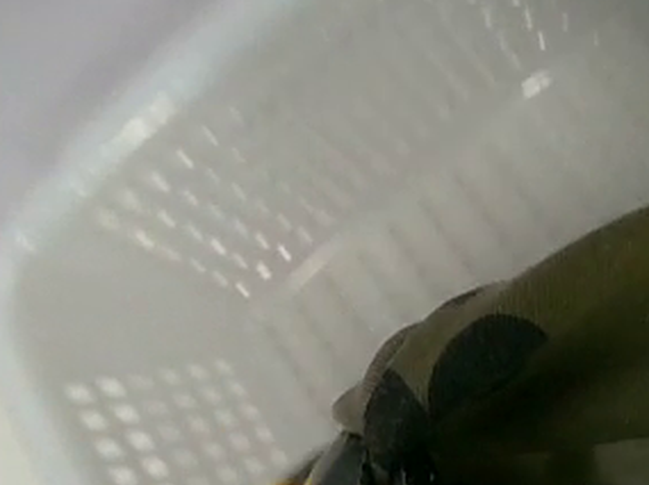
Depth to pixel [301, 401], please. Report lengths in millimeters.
around 348 millimeters

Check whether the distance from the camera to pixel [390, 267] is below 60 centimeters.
yes

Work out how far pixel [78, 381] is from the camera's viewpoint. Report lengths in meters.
around 0.285 meters

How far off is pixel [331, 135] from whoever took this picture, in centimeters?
around 31.2 centimeters

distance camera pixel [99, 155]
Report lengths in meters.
around 0.280 meters

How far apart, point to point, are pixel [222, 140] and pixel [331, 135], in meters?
around 0.041 meters

